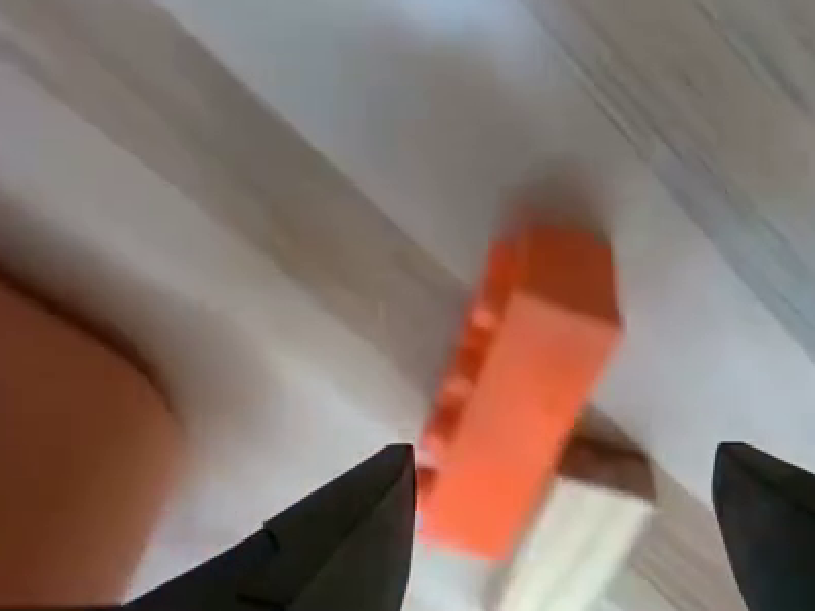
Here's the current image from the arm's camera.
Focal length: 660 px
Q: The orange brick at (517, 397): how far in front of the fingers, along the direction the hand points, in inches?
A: 0.4 in.
